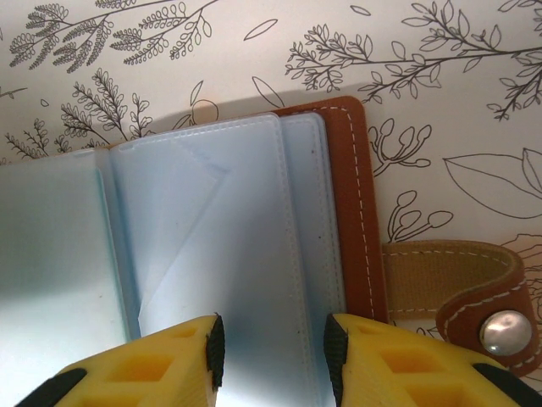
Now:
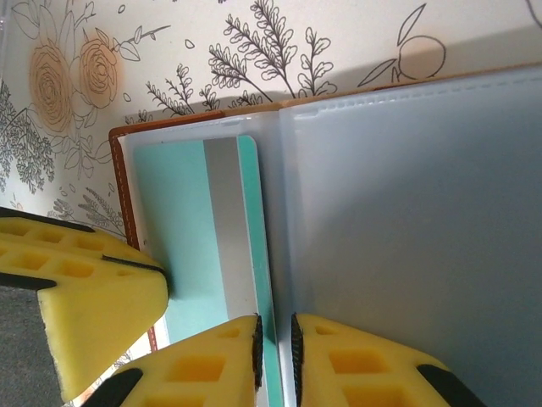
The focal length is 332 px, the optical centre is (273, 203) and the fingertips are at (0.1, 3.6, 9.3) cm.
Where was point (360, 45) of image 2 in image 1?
[168, 105]
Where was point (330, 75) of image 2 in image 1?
[151, 125]
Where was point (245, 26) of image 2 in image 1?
[88, 91]
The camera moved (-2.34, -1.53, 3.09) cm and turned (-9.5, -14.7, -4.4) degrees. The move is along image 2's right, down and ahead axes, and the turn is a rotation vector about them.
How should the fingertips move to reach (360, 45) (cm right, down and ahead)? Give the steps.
In image 1: (168, 105)
Lens distortion: small
With the camera's turn undone = (168, 105) rotated by (9.5, 14.7, 4.4) degrees = (263, 42)
Shift in x = 263 - 360 = -97 px
Pixels from centre = 263 - 273 = -10 px
Depth = (focal length * move right - pixels from centre * move ahead) / shift = (332 * (-2.34) - (-10) * 3.09) / (-97) = (-776.88 - (-30.9)) / (-97) = -745.98 / (-97) = 7.7 cm
Right of the camera = (x - centre x) * depth / focal length = (360 - 273) * 7.7 / 332 = 2.0 cm
Down from the camera = (y - centre y) * depth / focal length = (45 - 203) * 7.7 / 332 = -3.7 cm
Offset = (right, down, depth) - fingertips = (2.0, -3.7, 7.7) - (0.1, 3.6, 9.3) = (1.9, -7.3, -1.6) cm
If I closed now, would that point be between the fingertips? no
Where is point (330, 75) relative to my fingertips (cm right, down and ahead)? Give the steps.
In image 1: (151, 125)
Lens distortion: small
With the camera's turn undone = (151, 125) rotated by (9.5, 14.7, 4.4) degrees = (246, 64)
Shift in x = 246 - 330 = -84 px
Pixels from centre = 246 - 273 = -27 px
Depth = (focal length * move right - pixels from centre * move ahead) / shift = (332 * (-2.34) - (-27) * 3.09) / (-84) = (-776.88 - (-83.43)) / (-84) = -693.45 / (-84) = 8.3 cm
Right of the camera = (x - centre x) * depth / focal length = (330 - 273) * 8.3 / 332 = 1.4 cm
Down from the camera = (y - centre y) * depth / focal length = (75 - 203) * 8.3 / 332 = -3.2 cm
Offset = (right, down, depth) - fingertips = (1.4, -3.2, 8.3) - (0.1, 3.6, 9.3) = (1.3, -6.8, -1.0) cm
If I closed now, would that point be between the fingertips? no
